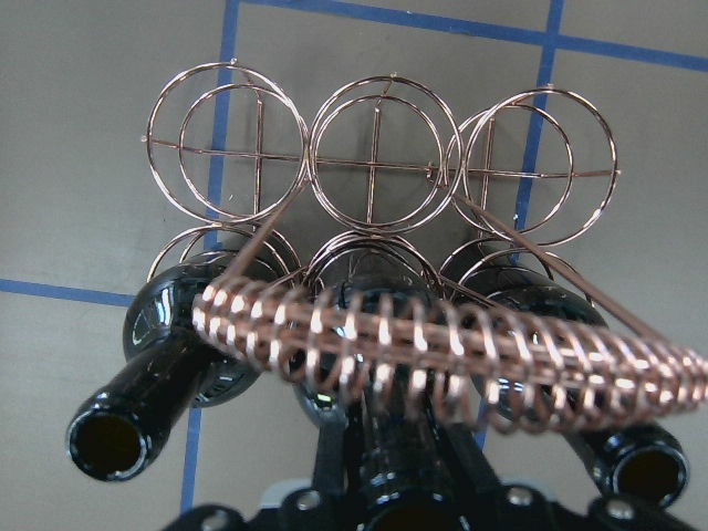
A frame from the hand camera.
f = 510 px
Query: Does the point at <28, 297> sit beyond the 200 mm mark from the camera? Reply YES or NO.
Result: YES
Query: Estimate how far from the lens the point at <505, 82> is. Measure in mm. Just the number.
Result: 386
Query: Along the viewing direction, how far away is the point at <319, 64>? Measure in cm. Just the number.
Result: 38.2
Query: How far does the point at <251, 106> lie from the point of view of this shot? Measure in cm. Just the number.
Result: 38.5
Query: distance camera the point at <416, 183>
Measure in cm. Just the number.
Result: 39.7
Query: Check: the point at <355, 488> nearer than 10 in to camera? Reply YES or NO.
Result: YES
